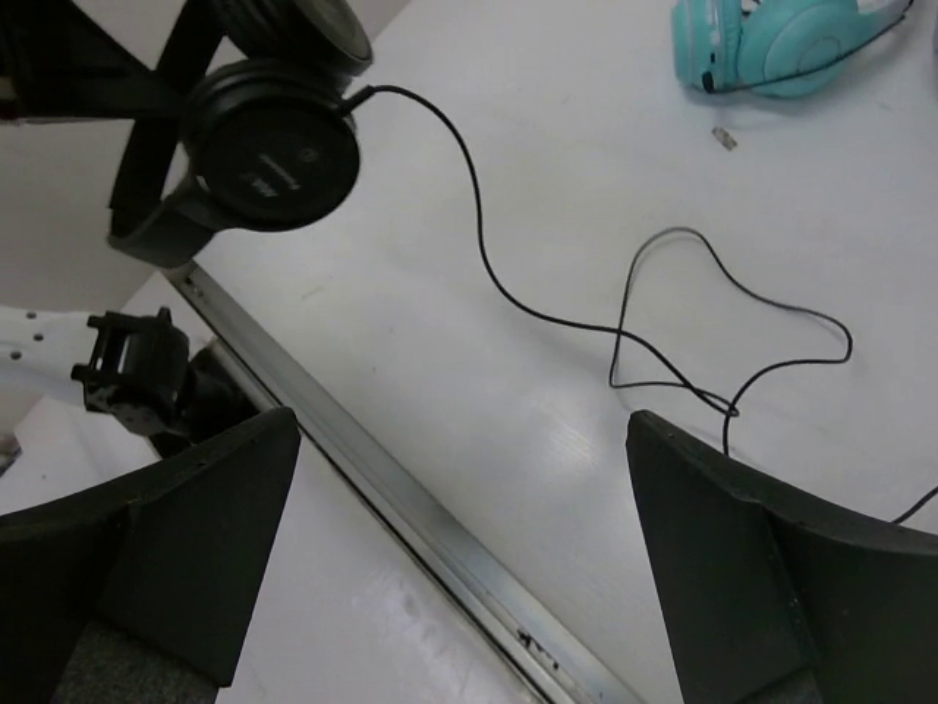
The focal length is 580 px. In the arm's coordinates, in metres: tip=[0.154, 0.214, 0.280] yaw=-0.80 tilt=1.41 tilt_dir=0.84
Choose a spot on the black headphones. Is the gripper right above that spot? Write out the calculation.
Black headphones: pixel (266, 131)
Going straight down, the gripper lands at: (655, 571)
Gap right in the picture ≈ -0.082 m
Gap up in the picture ≈ 0.134 m
Picture right, in the arm's axes = (cos(yaw), sin(yaw)) = (cos(-0.80), sin(-0.80)) = (0.697, -0.717)
Picture up, in the arm's axes = (-sin(yaw), cos(yaw)) = (0.717, 0.697)
Move = gap right × picture right + gap up × picture up = -0.082 × (0.697, -0.717) + 0.134 × (0.717, 0.697) = (0.039, 0.152) m
Target = tip + move = (0.154, 0.214) + (0.039, 0.152) = (0.193, 0.366) m
Distance to move = √(0.039² + 0.152²) = 0.157 m
Lined up (within 0.02 m)? 0.157 ≥ 0.02, so no
